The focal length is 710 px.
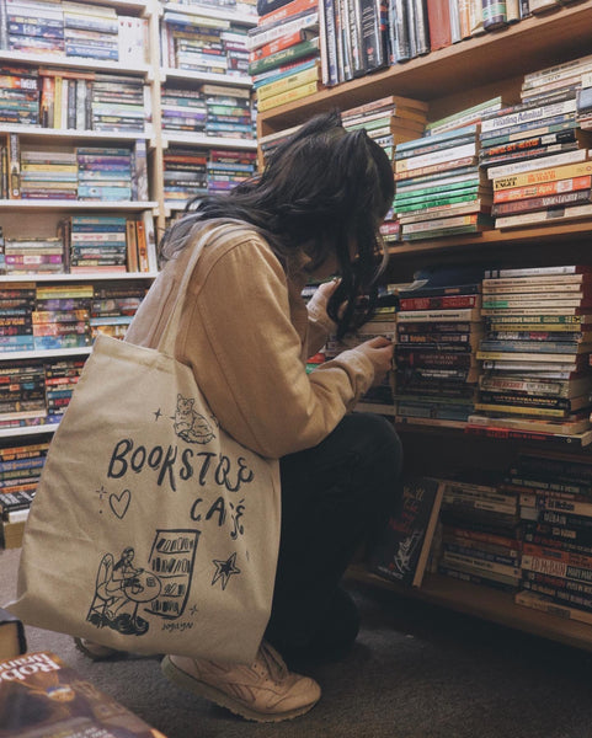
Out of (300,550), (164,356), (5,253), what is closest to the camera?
(164,356)

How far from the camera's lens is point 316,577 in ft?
3.86

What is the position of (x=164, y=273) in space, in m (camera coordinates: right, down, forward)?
(-0.19, -0.14, 1.05)

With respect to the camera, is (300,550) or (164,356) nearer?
(164,356)

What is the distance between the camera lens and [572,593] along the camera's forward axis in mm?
1285

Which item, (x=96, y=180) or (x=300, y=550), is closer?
(x=300, y=550)

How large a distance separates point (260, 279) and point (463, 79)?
81 centimetres

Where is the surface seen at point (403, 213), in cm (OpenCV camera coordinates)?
(21, -31, 142)

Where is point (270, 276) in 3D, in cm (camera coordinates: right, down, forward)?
(-4, -13, 99)

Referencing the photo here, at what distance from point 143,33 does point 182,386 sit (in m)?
2.29

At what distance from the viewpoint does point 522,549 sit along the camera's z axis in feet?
4.46

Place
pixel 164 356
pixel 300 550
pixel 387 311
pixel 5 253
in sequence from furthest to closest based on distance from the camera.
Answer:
pixel 5 253 > pixel 387 311 > pixel 300 550 > pixel 164 356

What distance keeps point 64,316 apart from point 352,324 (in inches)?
60.5

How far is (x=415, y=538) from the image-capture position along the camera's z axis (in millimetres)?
1448

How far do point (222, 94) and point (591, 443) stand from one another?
7.47 ft

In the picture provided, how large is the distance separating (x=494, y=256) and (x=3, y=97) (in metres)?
1.88

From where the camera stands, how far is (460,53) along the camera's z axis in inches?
52.3

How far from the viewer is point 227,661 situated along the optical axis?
0.99 m

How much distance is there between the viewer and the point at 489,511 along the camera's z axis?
55.5 inches

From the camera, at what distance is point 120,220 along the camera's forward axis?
8.99 feet

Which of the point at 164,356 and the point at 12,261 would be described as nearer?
the point at 164,356

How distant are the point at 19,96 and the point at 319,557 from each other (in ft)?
7.00

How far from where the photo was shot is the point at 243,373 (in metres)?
0.98
